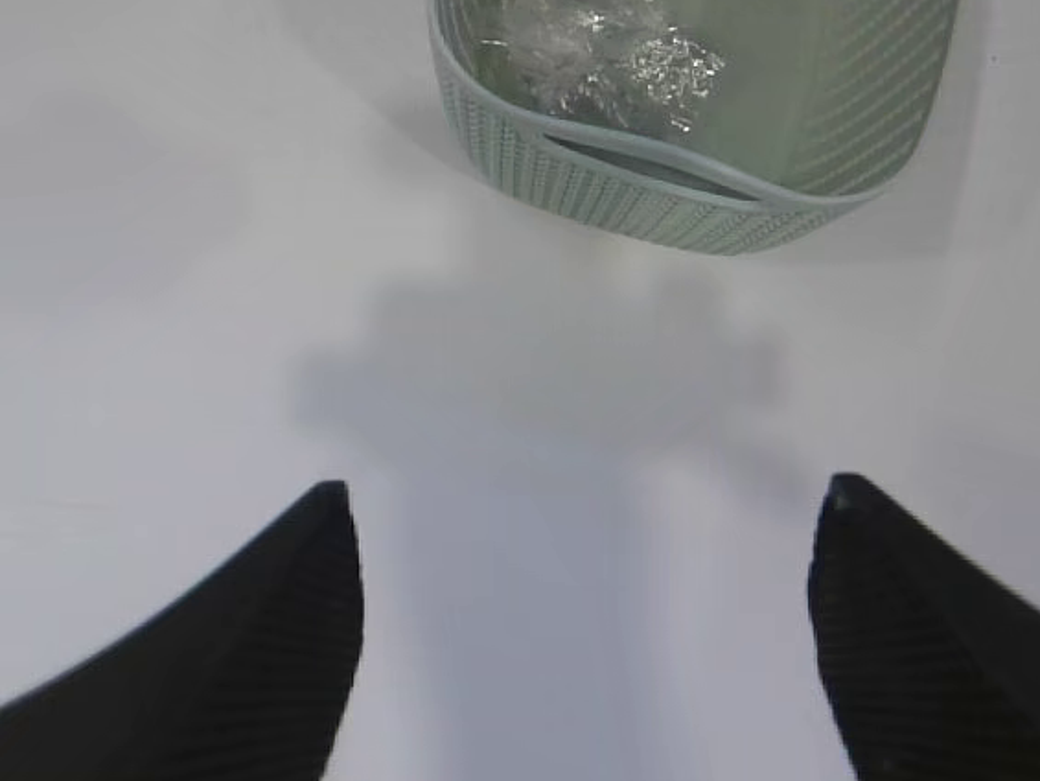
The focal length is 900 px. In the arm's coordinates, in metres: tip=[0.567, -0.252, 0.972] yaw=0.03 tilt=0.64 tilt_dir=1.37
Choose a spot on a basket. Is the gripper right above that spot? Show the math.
Basket: pixel (608, 203)
Spot straight below the gripper: (479, 496)
Error right in the image ≈ 0.037 m
Error up in the image ≈ 0.092 m
Image right, in the arm's axes = (cos(yaw), sin(yaw)) = (cos(0.03), sin(0.03)) = (1.000, 0.030)
Image up, in the arm's axes = (-sin(yaw), cos(yaw)) = (-0.030, 1.000)
Move = error right * image right + error up * image up = 0.037 * (1.000, 0.030) + 0.092 * (-0.030, 1.000) = (0.034, 0.093) m
New position = tip + move = (0.567, -0.252) + (0.034, 0.093) = (0.601, -0.159) m
Distance to move = sqrt(0.034^2 + 0.093^2) = 0.099 m
Lined up (within 0.02 m)? 0.099 >= 0.02, so no
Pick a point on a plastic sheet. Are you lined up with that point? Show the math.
Plastic sheet: pixel (589, 56)
Spot straight below the gripper: (479, 496)
Error right in the image ≈ 0.037 m
Error up in the image ≈ 0.153 m
Image right, in the arm's axes = (cos(yaw), sin(yaw)) = (cos(0.03), sin(0.03)) = (1.000, 0.030)
Image up, in the arm's axes = (-sin(yaw), cos(yaw)) = (-0.030, 1.000)
Move = error right * image right + error up * image up = 0.037 * (1.000, 0.030) + 0.153 * (-0.030, 1.000) = (0.032, 0.154) m
New position = tip + move = (0.567, -0.252) + (0.032, 0.154) = (0.599, -0.098) m
Distance to move = sqrt(0.032^2 + 0.154^2) = 0.157 m
Lined up (within 0.02 m)? 0.157 >= 0.02, so no
